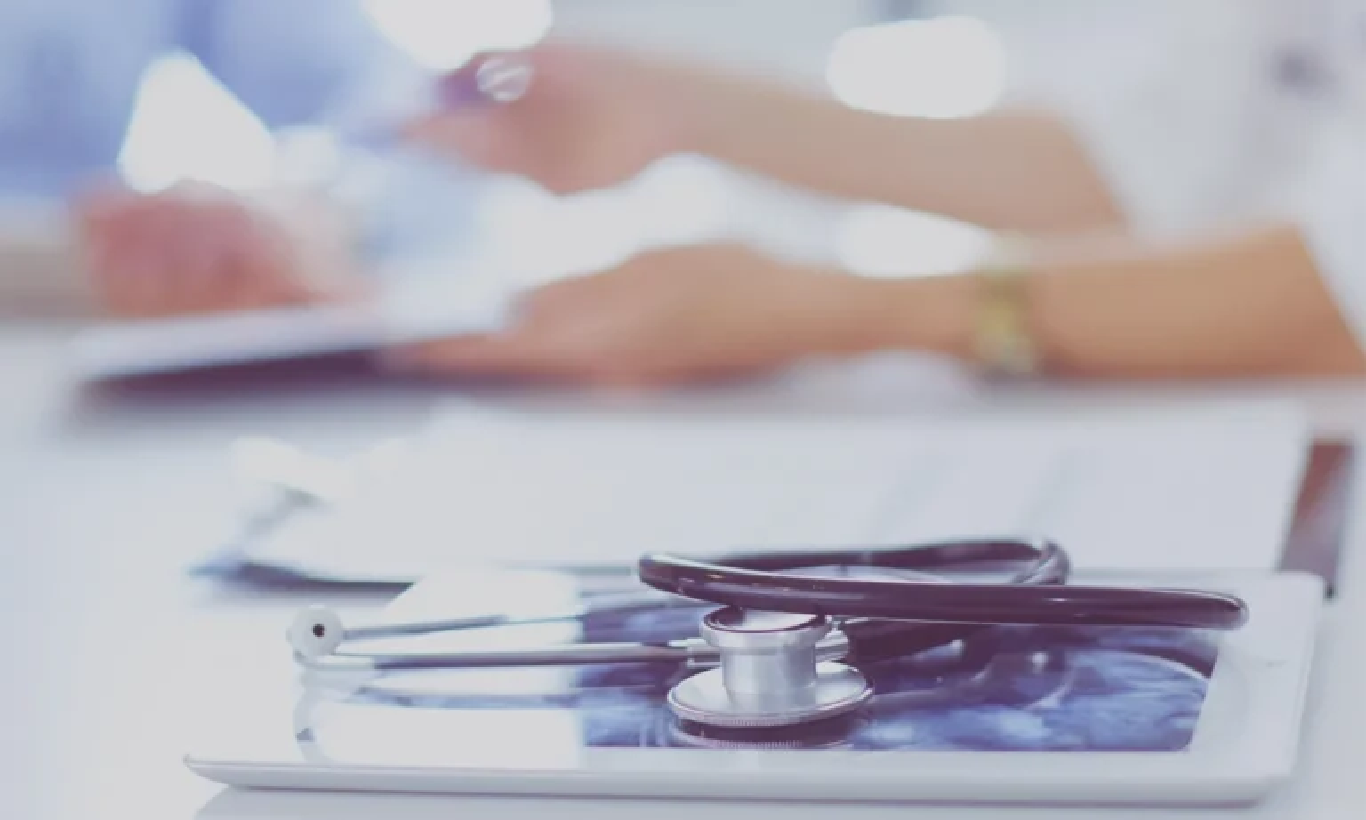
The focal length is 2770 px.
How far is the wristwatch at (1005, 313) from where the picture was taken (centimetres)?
115.1
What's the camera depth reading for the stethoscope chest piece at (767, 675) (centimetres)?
58.3
